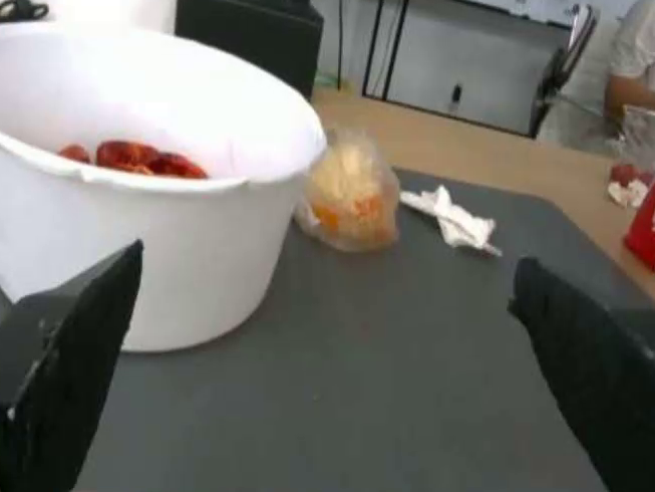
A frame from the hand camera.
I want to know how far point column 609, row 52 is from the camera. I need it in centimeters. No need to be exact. around 222 cm
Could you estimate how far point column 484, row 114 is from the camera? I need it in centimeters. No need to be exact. around 344 cm
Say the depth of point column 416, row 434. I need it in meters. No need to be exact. around 0.29 m
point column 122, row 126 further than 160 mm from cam yes
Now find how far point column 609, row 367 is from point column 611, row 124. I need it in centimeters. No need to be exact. around 229 cm
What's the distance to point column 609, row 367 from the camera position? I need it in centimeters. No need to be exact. around 9 cm
